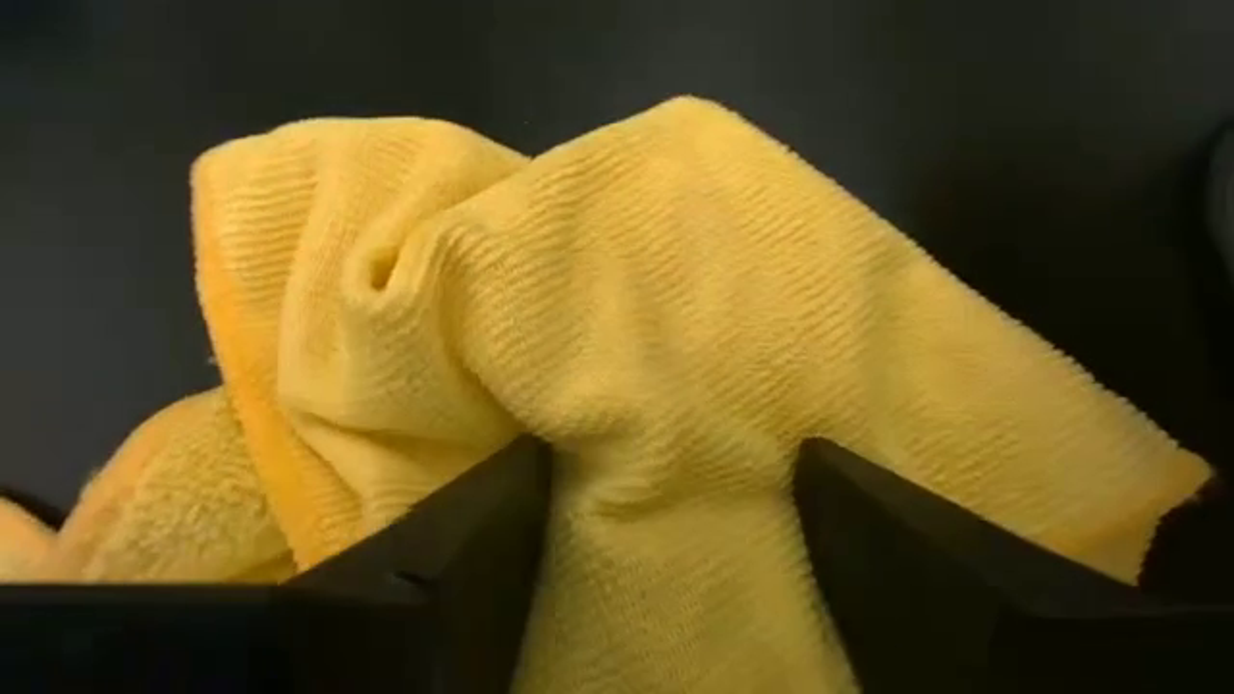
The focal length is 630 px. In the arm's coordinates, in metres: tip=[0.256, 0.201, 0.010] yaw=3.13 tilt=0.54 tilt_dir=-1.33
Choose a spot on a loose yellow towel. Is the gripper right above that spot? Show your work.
Loose yellow towel: pixel (664, 453)
Going straight down, the gripper lands at: (681, 458)
Offset right in the image ≈ -0.002 m
Offset up in the image ≈ 0.000 m
Image right, in the arm's axes = (cos(yaw), sin(yaw)) = (cos(3.13), sin(3.13)) = (-1.000, 0.012)
Image up, in the arm's axes = (-sin(yaw), cos(yaw)) = (-0.012, -1.000)
Move = offset right × image right + offset up × image up = -0.002 × (-1.000, 0.012) + 0.000 × (-0.012, -1.000) = (0.002, 0.000) m
New position = tip + move = (0.256, 0.201) + (0.002, 0.000) = (0.258, 0.201) m
Distance to move = √(0.002² + 0.000²) = 0.002 m
Lined up (within 0.02 m)? 0.002 < 0.02, so yes
